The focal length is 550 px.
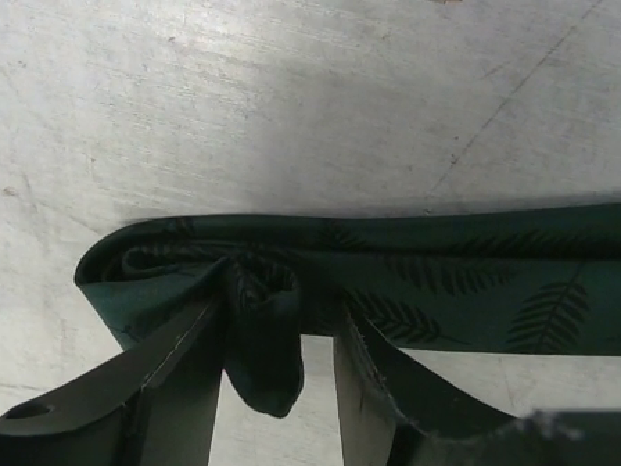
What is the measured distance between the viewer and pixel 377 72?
118mm

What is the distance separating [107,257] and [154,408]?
8.5cm

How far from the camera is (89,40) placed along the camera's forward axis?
124 millimetres

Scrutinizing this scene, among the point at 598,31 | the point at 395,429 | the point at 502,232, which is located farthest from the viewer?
the point at 502,232

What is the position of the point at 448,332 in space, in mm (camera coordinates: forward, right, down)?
(148, 37, 27)

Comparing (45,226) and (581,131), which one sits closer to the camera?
(581,131)

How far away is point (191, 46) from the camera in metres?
0.121

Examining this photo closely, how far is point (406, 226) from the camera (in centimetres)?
13.8

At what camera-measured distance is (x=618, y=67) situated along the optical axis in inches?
4.33

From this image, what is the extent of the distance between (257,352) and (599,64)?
4.09 inches

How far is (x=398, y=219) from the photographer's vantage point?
138mm

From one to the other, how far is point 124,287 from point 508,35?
0.115 m

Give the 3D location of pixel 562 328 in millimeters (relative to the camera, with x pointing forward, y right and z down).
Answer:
(142, 65, 25)

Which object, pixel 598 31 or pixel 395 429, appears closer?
pixel 395 429

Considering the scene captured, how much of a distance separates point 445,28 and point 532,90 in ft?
0.075

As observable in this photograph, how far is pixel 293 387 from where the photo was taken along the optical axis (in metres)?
0.157

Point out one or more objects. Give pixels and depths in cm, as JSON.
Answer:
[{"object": "dark green leaf-printed fabric necktie", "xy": [521, 297], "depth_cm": 13.8}]

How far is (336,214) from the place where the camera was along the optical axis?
0.141m
